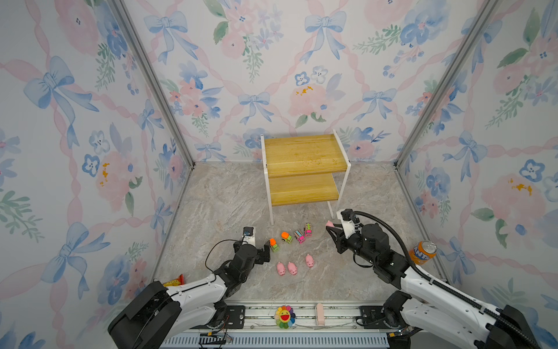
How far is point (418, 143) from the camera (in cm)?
109.8
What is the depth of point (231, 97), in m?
0.964
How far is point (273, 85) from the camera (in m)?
0.929
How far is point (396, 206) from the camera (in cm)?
104.8
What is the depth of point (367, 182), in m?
1.146
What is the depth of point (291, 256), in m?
0.895
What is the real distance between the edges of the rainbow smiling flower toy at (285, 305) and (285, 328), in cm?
6.8
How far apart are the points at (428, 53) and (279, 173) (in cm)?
73.0
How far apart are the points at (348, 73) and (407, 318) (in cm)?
87.8
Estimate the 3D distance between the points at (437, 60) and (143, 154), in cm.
120.0
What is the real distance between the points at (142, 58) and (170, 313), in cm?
86.6
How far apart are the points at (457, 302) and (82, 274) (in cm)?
92.5
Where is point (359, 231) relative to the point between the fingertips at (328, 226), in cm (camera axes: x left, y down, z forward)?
-9.3, 0.6, -6.3
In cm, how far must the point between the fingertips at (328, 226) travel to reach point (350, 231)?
11.4
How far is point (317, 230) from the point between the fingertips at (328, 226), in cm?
17.4
